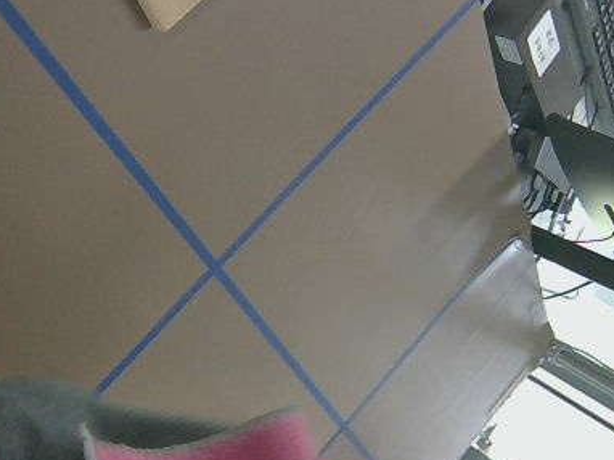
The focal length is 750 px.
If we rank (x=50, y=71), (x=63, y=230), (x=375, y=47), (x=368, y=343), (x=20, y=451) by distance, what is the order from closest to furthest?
(x=20, y=451) → (x=50, y=71) → (x=63, y=230) → (x=375, y=47) → (x=368, y=343)

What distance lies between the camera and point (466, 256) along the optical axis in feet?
3.39

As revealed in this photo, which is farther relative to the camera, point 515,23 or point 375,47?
point 515,23

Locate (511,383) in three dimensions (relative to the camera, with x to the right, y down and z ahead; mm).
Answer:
(366, 276, 1354)

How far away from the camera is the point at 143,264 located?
0.64m

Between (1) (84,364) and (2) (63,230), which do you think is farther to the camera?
(1) (84,364)

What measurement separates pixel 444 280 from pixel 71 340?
55.5 cm

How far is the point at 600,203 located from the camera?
108.5 cm

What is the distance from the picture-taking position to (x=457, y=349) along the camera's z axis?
114.0cm

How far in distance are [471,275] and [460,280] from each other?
27mm

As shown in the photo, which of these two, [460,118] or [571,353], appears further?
[571,353]

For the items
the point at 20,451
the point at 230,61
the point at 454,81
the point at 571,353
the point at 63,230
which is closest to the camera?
the point at 20,451

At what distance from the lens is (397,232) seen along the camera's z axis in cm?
89.3

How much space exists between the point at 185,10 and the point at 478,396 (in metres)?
0.93

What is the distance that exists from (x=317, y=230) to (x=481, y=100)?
270 mm

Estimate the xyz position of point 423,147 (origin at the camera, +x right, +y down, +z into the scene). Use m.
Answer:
(0.131, -0.093, 0.856)

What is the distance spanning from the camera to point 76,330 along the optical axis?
24.38 inches

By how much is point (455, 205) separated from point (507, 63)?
21.6 cm

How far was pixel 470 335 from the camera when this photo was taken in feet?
3.77

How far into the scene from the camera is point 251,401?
2.736ft

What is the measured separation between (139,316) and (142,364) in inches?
2.18

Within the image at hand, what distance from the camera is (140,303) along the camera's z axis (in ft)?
2.15

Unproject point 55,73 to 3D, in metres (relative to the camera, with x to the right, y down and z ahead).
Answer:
(-0.174, -0.109, 0.514)
